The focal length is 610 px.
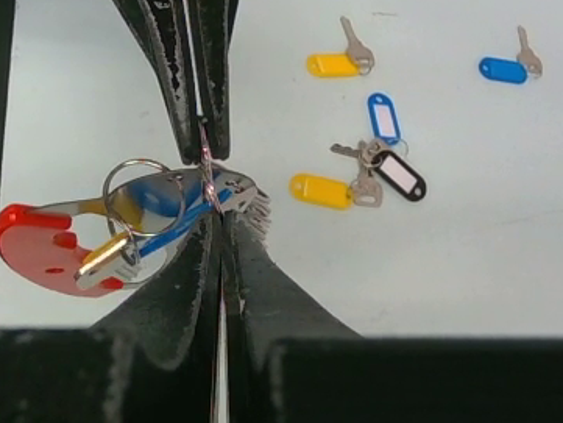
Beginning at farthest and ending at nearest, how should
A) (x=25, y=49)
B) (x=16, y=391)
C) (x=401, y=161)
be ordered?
(x=401, y=161), (x=25, y=49), (x=16, y=391)

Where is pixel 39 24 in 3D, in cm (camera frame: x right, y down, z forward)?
(-18.0, -13.9, 43.0)

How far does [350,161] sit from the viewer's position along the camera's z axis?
470 millimetres

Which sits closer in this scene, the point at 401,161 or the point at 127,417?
the point at 127,417

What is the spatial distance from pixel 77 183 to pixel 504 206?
1.077ft

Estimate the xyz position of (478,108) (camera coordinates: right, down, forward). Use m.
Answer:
(0.167, -0.089, 0.530)

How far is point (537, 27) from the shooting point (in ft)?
1.940

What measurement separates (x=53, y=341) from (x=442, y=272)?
0.446 metres

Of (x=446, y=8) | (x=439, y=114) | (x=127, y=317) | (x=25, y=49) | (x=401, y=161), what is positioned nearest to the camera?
(x=127, y=317)

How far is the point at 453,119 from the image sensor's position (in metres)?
0.517

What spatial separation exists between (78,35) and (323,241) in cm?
23.6

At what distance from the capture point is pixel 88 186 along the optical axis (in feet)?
1.307

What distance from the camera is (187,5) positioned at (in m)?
0.143

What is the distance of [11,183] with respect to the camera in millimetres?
384

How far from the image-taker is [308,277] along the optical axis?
0.426 m

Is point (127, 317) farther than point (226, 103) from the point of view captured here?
No

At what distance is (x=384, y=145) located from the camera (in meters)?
0.482

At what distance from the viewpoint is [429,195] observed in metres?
0.482

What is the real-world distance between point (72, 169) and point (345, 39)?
25.4 centimetres

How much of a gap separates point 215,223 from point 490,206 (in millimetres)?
404

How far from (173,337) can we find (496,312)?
424 mm

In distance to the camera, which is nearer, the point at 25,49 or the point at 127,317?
the point at 127,317

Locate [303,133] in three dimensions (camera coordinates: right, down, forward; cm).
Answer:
(1.6, -6.0, 46.6)
